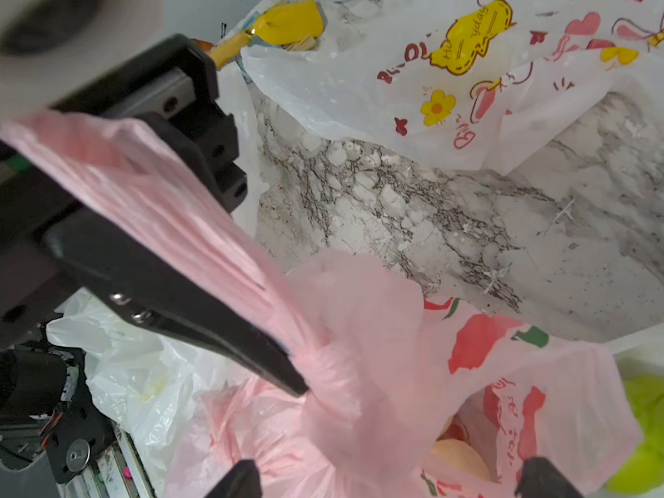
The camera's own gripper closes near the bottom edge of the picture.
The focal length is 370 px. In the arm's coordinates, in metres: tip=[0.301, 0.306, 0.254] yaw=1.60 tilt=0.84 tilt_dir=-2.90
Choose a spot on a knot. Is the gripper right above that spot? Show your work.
Knot: at (335, 377)
Going straight down, the gripper lands at: (447, 437)
Error right in the picture ≈ -0.013 m
Error up in the picture ≈ 0.025 m
Picture right, in the arm's axes = (cos(yaw), sin(yaw)) = (cos(1.60), sin(1.60)) = (-0.029, 1.000)
Picture up, in the arm's axes = (-sin(yaw), cos(yaw)) = (-1.000, -0.029)
Move = error right × picture right + error up × picture up = -0.013 × (-0.029, 1.000) + 0.025 × (-1.000, -0.029) = (-0.025, -0.014) m
Goal = tip + move = (0.301, 0.306) + (-0.025, -0.014) = (0.276, 0.292) m
Length of the move = √((-0.025)² + (-0.014)²) = 0.029 m
Lined up (within 0.02 m)? 0.029 ≥ 0.02, so no
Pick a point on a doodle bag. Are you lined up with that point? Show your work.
Doodle bag: at (536, 54)
Going straight down, the gripper lands at: (447, 437)
Error right in the picture ≈ 0.095 m
Error up in the picture ≈ 0.282 m
Picture right, in the arm's axes = (cos(yaw), sin(yaw)) = (cos(1.60), sin(1.60)) = (-0.029, 1.000)
Picture up, in the arm's axes = (-sin(yaw), cos(yaw)) = (-1.000, -0.029)
Move = error right × picture right + error up × picture up = 0.095 × (-0.029, 1.000) + 0.282 × (-1.000, -0.029) = (-0.285, 0.087) m
Goal = tip + move = (0.301, 0.306) + (-0.285, 0.087) = (0.016, 0.393) m
Length of the move = √((-0.285)² + 0.087²) = 0.298 m
Lined up (within 0.02 m)? 0.298 ≥ 0.02, so no
